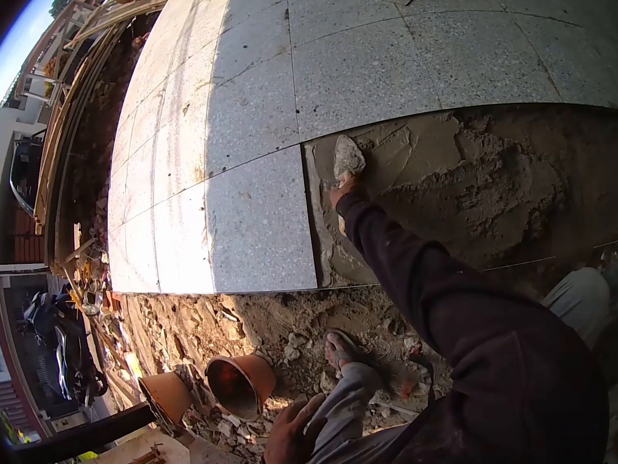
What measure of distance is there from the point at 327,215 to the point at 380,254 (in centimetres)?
27.7

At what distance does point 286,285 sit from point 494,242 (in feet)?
1.809

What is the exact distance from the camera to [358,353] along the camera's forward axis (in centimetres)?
65.4

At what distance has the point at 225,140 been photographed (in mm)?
805

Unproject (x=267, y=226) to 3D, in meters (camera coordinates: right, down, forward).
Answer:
(-0.120, -0.015, 0.710)

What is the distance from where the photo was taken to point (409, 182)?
1.792 feet

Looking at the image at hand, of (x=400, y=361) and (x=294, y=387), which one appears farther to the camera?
(x=294, y=387)

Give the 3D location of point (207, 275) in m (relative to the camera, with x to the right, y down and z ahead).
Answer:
(-0.364, 0.149, 0.827)

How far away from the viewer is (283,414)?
301mm

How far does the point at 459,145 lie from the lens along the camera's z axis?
50.8cm

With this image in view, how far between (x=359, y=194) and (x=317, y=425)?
0.405 m

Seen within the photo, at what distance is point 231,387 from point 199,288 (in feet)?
1.279

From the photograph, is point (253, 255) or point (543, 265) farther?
point (253, 255)

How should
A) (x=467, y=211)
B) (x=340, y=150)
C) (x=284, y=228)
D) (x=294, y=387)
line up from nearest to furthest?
(x=467, y=211), (x=340, y=150), (x=284, y=228), (x=294, y=387)

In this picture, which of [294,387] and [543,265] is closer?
[543,265]

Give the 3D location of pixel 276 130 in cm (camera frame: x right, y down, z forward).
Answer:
(-10.5, -30.7, 71.5)

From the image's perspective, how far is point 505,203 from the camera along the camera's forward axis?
447 mm

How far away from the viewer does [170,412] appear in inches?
32.93

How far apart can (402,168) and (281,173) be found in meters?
0.334

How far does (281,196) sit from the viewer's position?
0.691 metres

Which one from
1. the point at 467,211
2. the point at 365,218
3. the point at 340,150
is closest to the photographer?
the point at 365,218

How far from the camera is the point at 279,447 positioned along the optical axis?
252 millimetres

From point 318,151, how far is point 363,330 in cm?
52.3
